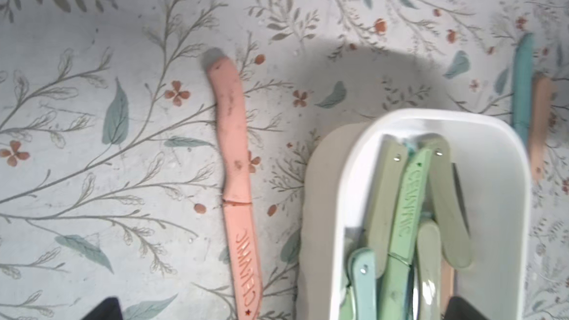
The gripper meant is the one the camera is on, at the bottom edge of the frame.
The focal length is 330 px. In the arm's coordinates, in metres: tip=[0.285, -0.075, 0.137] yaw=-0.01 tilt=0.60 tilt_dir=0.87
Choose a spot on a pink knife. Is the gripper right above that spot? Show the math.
Pink knife: pixel (237, 200)
Going straight down, the gripper lands at: (204, 208)
Offset right in the picture ≈ 0.020 m
Offset up in the picture ≈ 0.004 m
Picture right, in the arm's axes = (cos(yaw), sin(yaw)) = (cos(-0.01), sin(-0.01)) = (1.000, -0.010)
Picture up, in the arm's axes = (-sin(yaw), cos(yaw)) = (0.010, 1.000)
Move = offset right × picture right + offset up × picture up = 0.020 × (1.000, -0.010) + 0.004 × (0.010, 1.000) = (0.020, 0.004) m
New position = tip + move = (0.285, -0.075) + (0.020, 0.004) = (0.305, -0.071) m
Distance to move = √(0.020² + 0.004²) = 0.02040 m
Lined up (within 0.02 m)? 0.02040 ≥ 0.02, so no
